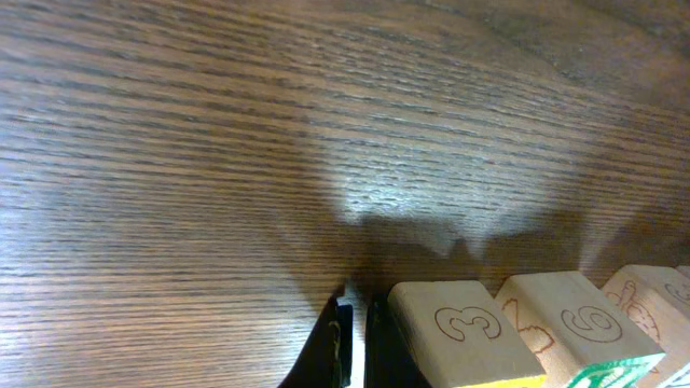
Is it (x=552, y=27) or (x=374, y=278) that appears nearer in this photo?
(x=552, y=27)

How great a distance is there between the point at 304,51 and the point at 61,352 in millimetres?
88

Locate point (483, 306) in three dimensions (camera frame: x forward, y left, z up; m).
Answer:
(0.091, -0.036, -0.029)

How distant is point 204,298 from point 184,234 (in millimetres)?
20

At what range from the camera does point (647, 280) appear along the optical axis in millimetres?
118

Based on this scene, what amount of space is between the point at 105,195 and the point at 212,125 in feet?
0.078

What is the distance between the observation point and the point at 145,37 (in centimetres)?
5.1

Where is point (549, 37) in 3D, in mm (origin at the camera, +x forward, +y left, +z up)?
(67, -39, 30)

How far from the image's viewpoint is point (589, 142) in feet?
0.279

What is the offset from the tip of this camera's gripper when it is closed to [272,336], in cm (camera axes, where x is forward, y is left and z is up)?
(0.2, 1.9, -0.6)

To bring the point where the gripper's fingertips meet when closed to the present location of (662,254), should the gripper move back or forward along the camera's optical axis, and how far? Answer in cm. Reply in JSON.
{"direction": "forward", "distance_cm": 3.0}

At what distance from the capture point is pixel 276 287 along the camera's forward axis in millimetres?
86

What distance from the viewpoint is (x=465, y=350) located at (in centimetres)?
7.9

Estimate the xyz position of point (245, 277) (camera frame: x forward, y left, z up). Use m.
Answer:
(0.082, 0.024, -0.019)

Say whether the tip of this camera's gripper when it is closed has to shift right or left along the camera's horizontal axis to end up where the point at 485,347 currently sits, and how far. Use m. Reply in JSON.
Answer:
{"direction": "right", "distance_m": 0.033}

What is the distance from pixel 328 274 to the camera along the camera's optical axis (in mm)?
88

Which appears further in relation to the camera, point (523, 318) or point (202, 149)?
point (523, 318)

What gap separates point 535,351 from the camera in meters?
0.093

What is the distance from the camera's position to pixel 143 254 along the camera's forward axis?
7.2 centimetres

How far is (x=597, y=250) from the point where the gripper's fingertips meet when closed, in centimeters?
8.7

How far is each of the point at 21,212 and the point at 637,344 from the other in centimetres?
14.1

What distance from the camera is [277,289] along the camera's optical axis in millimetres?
87

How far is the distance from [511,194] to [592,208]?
0.032 meters

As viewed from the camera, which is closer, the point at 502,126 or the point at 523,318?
the point at 502,126

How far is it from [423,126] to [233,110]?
37 mm
